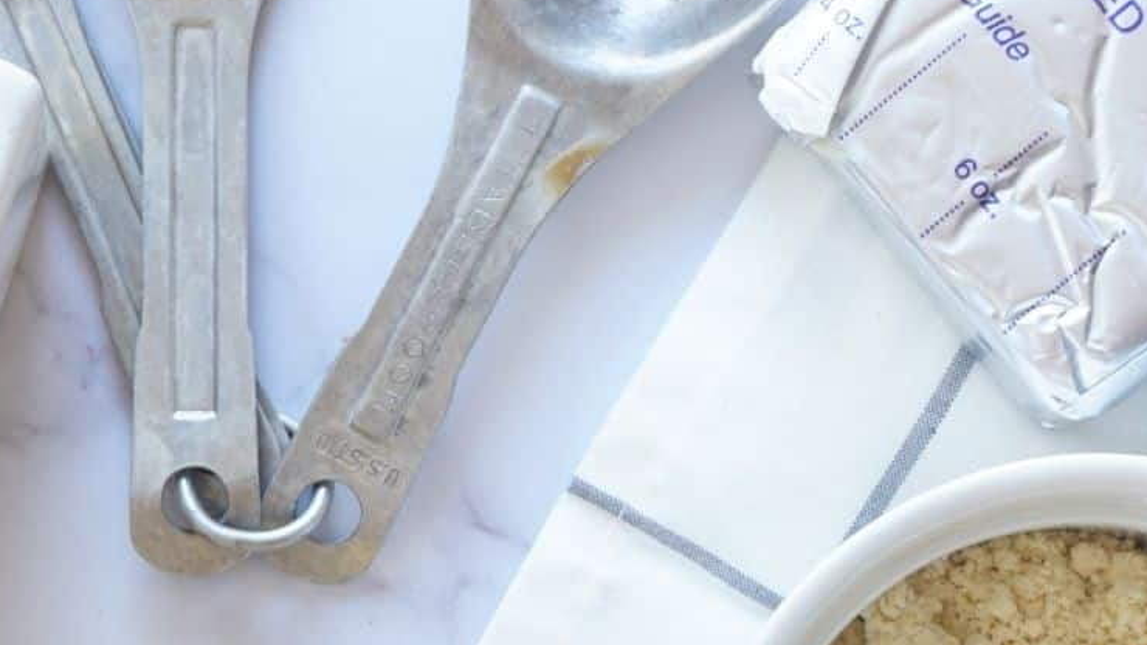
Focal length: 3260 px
The distance between the lens and the measuring spoon handle located at (194, 267) is 36.1 centimeters.
The distance between the camera and the metal ring on measuring spoons located at (253, 534) comes out to 36.2 centimeters.
Taking depth into account, the metal ring on measuring spoons located at (253, 534) and the measuring spoon handle located at (194, 267) are 3.0 centimeters apart.
